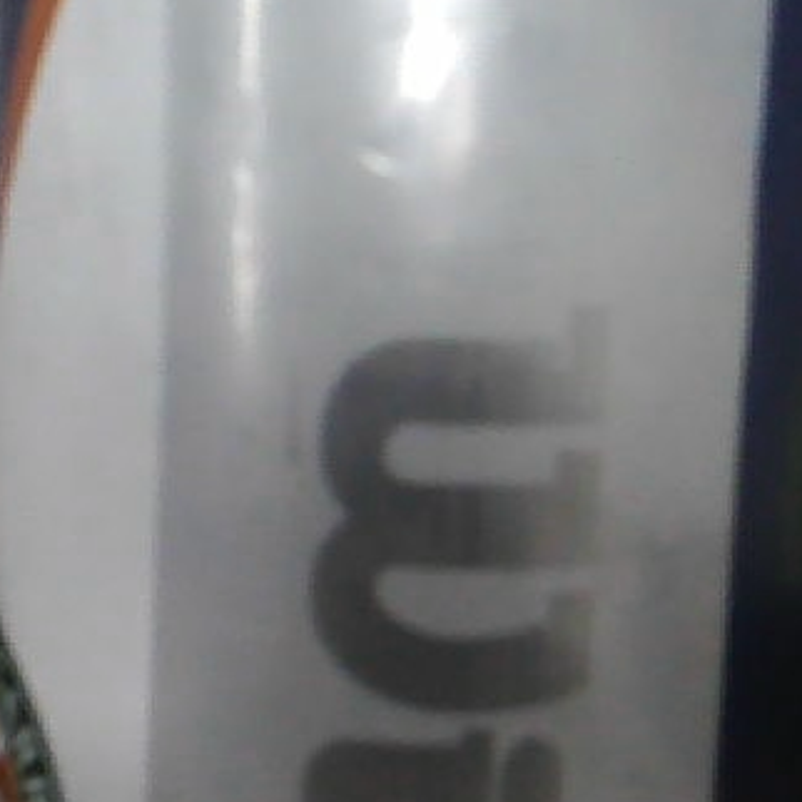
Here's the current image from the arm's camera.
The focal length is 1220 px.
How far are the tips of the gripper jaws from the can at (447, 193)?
6 centimeters
